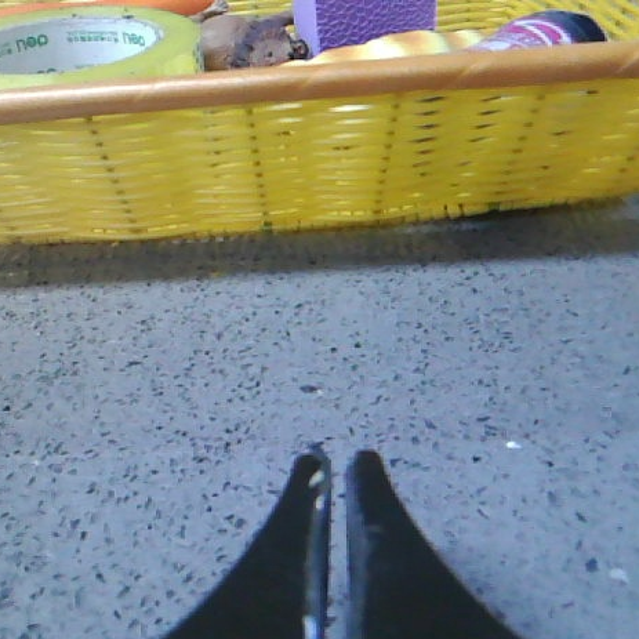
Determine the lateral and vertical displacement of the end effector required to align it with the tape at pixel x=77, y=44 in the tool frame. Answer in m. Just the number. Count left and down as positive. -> [0.11, -0.08]
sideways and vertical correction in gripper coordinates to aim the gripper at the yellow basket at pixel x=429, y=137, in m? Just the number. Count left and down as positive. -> [-0.03, -0.05]
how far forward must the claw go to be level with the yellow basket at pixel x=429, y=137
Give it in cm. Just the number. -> 11
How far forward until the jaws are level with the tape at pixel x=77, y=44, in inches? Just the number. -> 9
